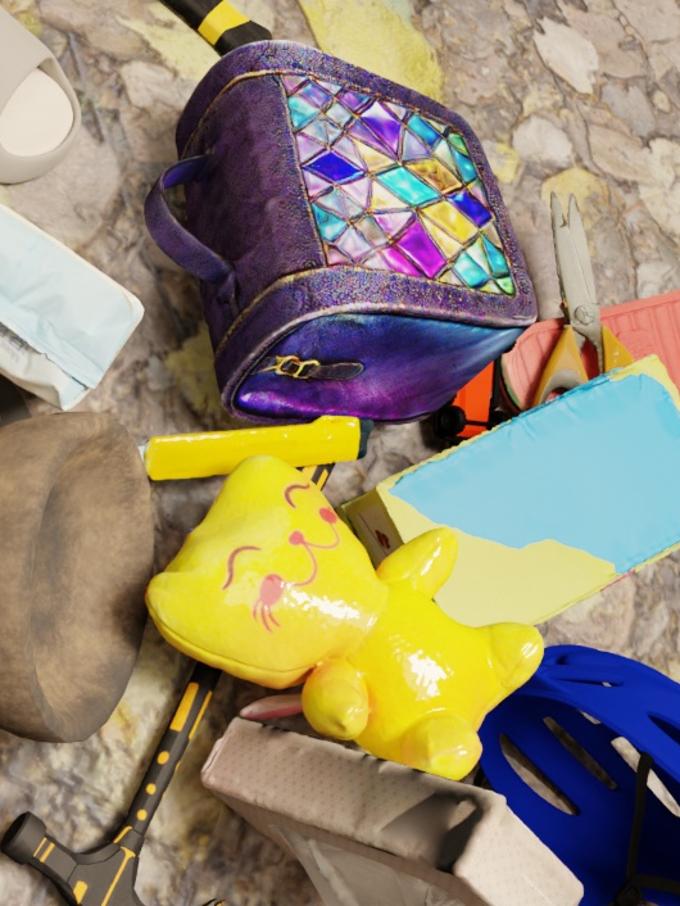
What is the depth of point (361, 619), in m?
0.587
